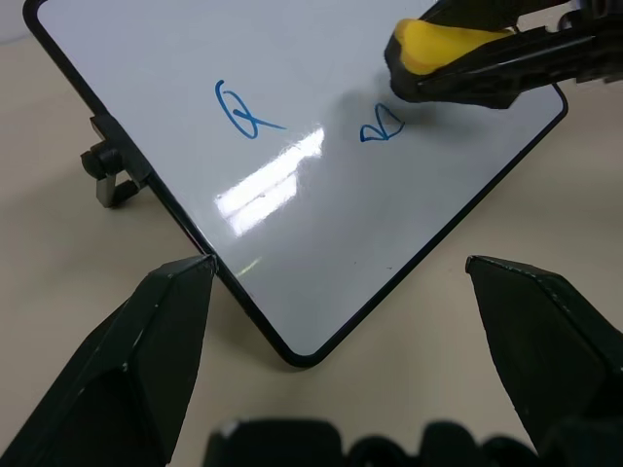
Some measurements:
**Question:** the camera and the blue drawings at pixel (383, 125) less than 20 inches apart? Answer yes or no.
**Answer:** Yes

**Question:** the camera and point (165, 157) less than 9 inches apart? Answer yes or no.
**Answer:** Yes

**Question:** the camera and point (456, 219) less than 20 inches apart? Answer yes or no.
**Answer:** Yes

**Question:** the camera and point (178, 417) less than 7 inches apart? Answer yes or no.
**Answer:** Yes

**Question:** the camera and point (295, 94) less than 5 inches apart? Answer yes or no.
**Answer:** No

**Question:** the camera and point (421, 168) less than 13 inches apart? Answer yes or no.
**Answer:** Yes

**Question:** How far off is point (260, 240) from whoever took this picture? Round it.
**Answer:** 7 inches

